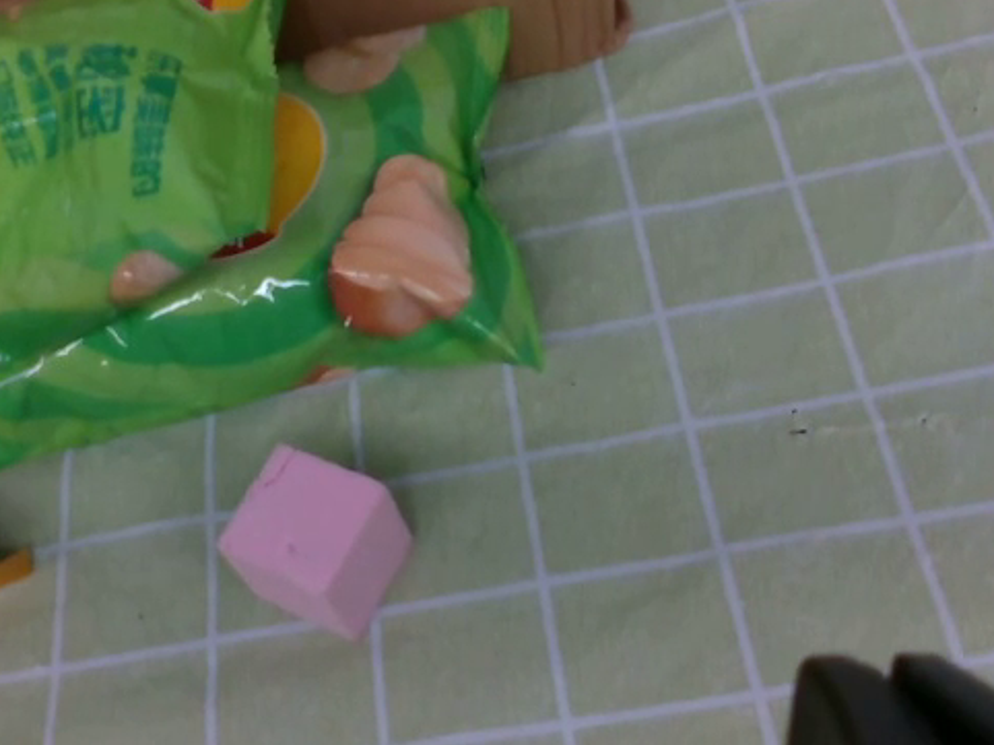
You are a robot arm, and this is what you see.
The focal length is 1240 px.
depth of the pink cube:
32.6 centimetres
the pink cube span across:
4.8 centimetres
